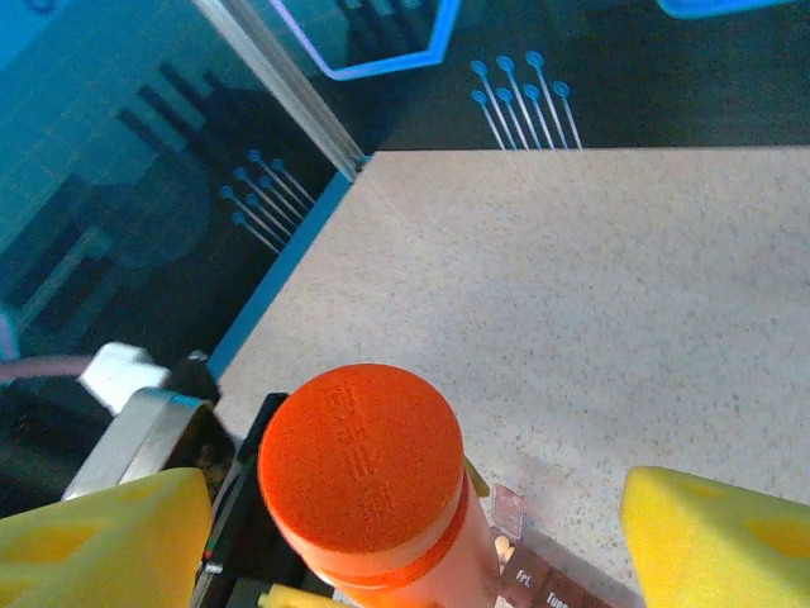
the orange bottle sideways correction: 0.009 m left
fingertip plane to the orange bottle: 0.009 m
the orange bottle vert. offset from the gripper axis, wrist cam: 0.010 m down
